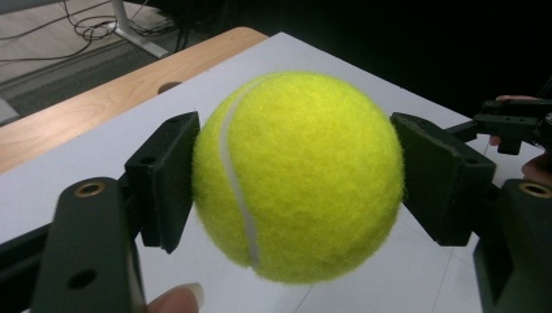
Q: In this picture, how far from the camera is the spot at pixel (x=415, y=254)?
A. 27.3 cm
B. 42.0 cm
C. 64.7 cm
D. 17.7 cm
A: A.
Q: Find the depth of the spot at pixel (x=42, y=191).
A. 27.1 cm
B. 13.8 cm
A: A.
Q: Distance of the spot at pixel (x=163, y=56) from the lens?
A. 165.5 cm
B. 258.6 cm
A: A.
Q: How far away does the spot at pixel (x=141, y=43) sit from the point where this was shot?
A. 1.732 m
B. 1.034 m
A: A.
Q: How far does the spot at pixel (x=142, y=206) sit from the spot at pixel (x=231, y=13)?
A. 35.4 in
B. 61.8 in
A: B.
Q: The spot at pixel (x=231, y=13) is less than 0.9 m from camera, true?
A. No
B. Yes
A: A.
